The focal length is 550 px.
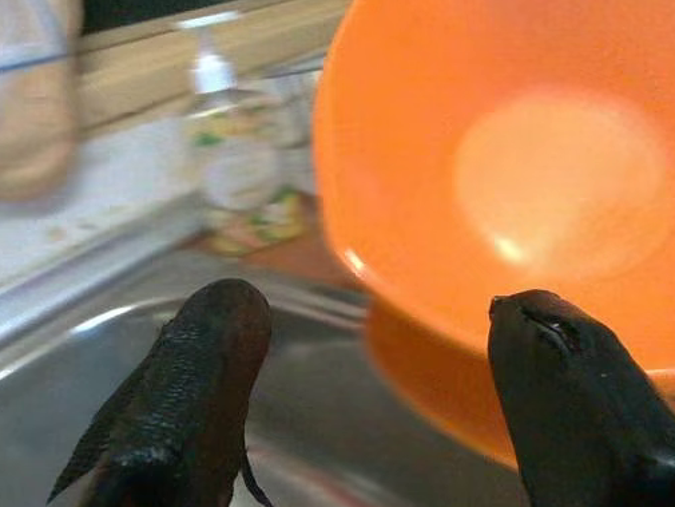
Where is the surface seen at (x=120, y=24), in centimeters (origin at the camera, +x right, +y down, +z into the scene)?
(-21.1, -22.2, 52.2)

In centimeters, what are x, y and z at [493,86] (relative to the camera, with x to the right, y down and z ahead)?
(7.0, -7.5, 24.3)

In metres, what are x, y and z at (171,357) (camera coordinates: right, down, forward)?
(-0.022, 0.014, 0.071)

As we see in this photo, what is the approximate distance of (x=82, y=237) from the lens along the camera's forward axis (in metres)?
0.47

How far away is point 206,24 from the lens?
0.40 metres

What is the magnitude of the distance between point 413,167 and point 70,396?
302 millimetres

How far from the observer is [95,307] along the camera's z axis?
414 millimetres

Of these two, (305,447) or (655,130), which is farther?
(305,447)

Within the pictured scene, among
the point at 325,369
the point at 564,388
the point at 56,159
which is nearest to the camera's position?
the point at 564,388

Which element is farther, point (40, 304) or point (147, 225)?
point (147, 225)

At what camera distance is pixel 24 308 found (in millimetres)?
412

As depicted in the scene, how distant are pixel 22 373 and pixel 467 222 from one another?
0.31 meters

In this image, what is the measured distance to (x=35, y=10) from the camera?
1.251ft

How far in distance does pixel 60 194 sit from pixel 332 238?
370mm

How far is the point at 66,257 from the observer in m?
0.46

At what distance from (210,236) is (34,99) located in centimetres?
17.4

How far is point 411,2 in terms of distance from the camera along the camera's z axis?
22.9 cm

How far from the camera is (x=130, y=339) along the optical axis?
40.2 cm

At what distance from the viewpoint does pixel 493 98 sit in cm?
24.4

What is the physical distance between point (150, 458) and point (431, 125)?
204mm

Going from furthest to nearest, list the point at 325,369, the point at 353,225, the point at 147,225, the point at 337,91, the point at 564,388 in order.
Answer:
the point at 147,225 → the point at 325,369 → the point at 337,91 → the point at 353,225 → the point at 564,388

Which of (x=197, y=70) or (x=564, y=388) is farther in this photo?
(x=197, y=70)

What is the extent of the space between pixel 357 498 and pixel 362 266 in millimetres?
282
